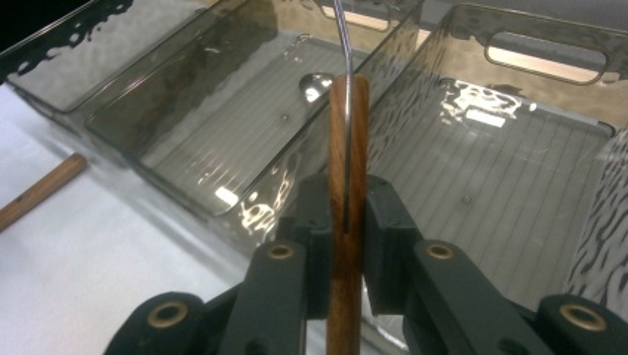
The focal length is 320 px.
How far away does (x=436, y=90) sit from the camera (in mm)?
315

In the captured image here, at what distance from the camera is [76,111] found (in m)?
0.250

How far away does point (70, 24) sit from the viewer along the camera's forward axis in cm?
34.7

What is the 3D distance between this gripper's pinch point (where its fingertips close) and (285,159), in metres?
0.094

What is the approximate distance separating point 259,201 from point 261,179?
0.055 feet

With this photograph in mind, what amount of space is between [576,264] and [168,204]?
307 mm

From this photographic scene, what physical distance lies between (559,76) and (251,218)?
10.76 inches

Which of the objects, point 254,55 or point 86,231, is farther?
point 254,55

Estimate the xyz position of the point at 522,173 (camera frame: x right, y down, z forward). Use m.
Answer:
(0.166, -0.003, 0.254)

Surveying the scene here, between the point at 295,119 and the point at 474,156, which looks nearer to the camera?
the point at 474,156

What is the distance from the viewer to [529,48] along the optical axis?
0.261 meters

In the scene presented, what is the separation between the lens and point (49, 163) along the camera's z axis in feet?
1.074

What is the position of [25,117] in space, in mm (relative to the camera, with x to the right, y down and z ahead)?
(-337, -70, 375)

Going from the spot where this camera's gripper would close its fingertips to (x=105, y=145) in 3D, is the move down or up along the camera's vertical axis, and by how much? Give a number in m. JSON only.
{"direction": "up", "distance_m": 0.029}

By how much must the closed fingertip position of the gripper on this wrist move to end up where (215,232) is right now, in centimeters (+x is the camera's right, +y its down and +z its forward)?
(-8.3, 3.5, 13.0)

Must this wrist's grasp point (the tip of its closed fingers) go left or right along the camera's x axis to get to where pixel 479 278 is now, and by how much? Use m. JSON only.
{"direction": "right", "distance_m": 0.022}

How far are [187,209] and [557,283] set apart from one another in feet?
0.849

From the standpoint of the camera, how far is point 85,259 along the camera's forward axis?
259 mm

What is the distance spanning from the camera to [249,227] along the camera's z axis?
0.203 meters

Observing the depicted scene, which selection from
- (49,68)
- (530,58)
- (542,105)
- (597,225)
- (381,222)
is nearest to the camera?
(381,222)

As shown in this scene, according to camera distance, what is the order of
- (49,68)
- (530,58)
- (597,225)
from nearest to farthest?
(597,225)
(530,58)
(49,68)

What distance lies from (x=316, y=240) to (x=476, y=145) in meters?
0.248

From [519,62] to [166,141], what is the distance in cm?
32.9

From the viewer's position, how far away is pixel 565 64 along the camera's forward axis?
0.255 metres

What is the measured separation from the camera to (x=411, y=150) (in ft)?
0.918

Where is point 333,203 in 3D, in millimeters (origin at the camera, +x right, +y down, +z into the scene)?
(6, 7, 90)

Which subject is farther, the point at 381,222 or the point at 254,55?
the point at 254,55
